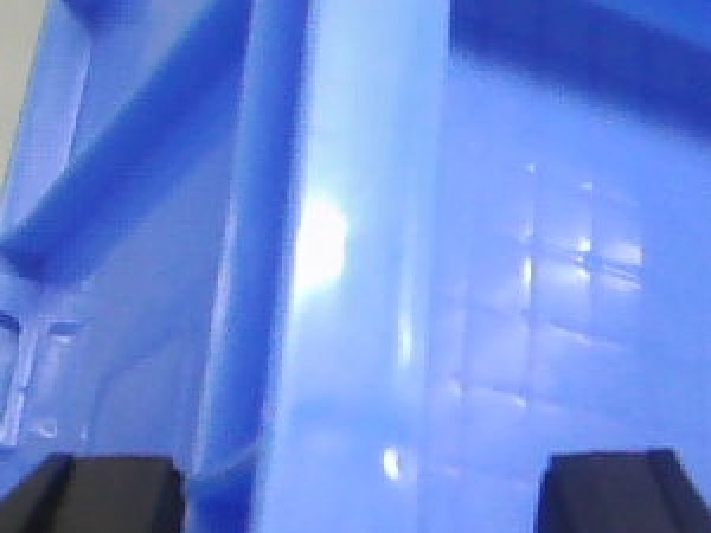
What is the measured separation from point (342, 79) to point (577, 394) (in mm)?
227

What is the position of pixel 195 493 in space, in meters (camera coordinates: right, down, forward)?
(-0.016, 0.022, 0.117)

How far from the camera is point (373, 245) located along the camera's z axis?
0.332 ft

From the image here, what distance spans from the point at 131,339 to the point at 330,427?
0.093 m

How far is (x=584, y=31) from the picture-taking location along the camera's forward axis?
342 millimetres

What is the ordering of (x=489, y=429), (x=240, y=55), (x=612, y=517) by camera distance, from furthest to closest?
(x=489, y=429)
(x=240, y=55)
(x=612, y=517)

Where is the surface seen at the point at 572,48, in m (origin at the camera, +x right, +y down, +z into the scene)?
(0.064, -0.065, 0.344)

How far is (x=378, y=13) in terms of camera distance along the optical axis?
0.359 feet

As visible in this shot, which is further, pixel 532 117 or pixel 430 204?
pixel 532 117

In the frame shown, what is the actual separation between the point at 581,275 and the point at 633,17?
79mm

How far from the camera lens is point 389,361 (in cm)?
10.5

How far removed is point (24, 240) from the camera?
29.3 cm

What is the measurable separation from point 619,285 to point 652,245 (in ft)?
0.051

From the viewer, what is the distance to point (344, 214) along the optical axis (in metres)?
0.103

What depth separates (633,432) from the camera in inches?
12.41

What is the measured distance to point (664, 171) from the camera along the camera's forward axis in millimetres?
350

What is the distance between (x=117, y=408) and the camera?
0.197m

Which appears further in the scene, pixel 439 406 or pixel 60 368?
pixel 439 406

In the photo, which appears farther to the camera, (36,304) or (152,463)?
(36,304)

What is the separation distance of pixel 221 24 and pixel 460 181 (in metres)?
0.228

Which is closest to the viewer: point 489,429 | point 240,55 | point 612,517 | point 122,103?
point 612,517

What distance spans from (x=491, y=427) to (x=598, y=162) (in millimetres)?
84

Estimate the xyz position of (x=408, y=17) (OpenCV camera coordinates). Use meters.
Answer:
(0.005, -0.024, 0.110)
